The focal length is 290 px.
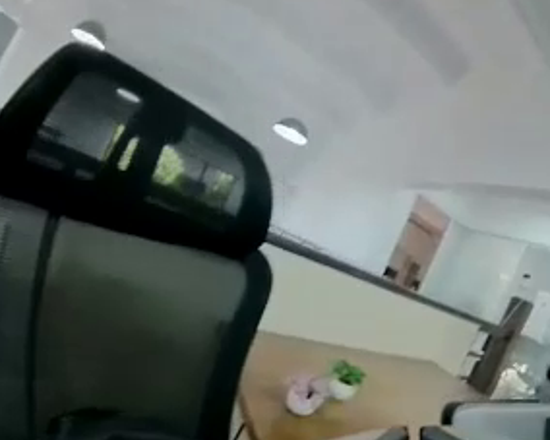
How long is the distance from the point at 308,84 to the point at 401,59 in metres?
1.61

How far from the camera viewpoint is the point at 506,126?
7.223 ft

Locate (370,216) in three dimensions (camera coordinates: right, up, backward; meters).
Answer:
(1.324, 0.085, -4.069)

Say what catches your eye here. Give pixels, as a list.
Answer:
- chair [80,299]

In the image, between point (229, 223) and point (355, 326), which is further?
point (355, 326)

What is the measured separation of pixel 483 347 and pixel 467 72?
3.27 m

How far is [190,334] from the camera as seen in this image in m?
0.46

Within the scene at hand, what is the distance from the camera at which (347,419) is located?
20.34 inches

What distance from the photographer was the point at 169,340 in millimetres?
440

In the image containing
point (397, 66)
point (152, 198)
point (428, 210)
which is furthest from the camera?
point (428, 210)

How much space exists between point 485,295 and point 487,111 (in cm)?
261.4

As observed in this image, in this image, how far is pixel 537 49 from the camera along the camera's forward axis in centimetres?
201.4

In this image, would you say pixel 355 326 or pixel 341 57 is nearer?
pixel 355 326

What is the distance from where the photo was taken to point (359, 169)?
4.44 meters

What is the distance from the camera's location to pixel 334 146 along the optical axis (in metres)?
5.29

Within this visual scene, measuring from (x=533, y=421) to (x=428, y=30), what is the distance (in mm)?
3916

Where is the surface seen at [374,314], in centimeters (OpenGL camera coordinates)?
(35.7, -35.4, -101.8)

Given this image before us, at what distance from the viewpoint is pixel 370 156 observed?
167.70 inches
